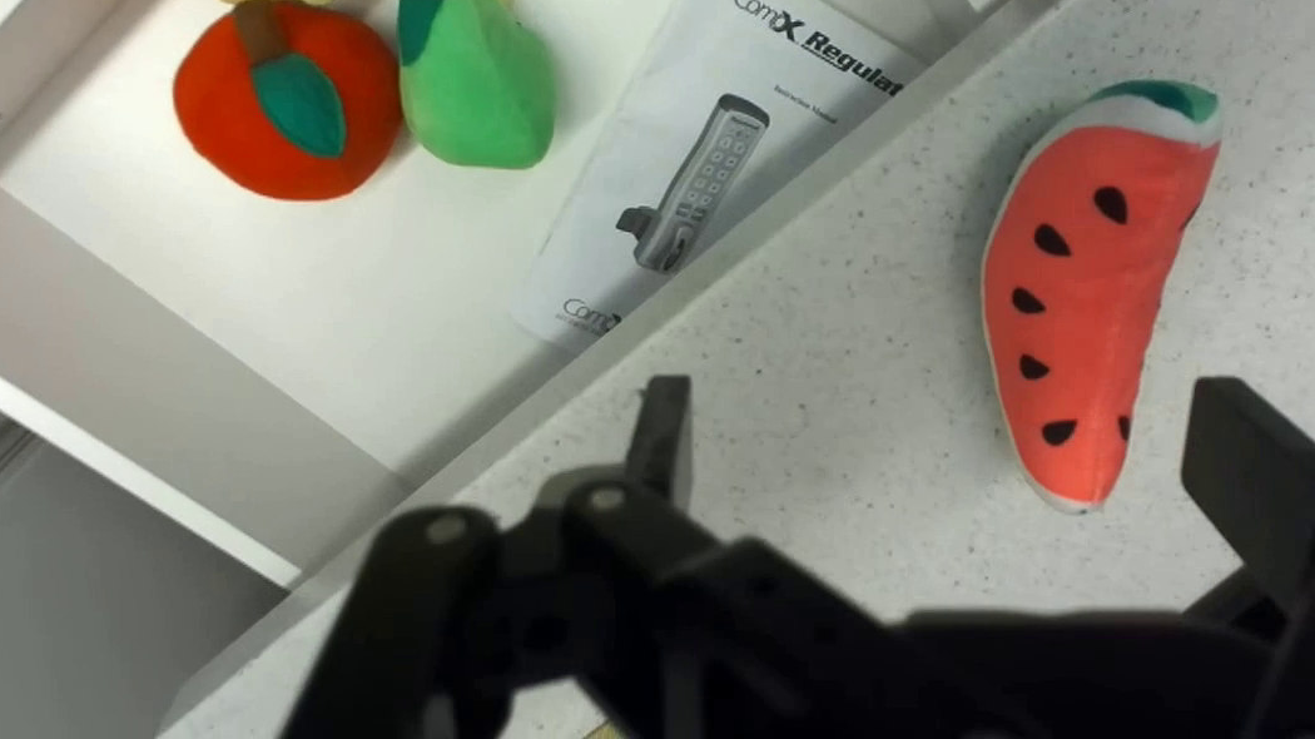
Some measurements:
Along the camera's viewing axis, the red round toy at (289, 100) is 13.5 inches out.
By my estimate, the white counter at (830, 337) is 12.0 inches from the camera.
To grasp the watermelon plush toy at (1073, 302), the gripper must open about 2.0 inches.
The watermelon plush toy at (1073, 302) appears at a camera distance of 10.0 inches.
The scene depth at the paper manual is 17.0 inches.
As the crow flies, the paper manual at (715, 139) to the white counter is 6.2 inches.
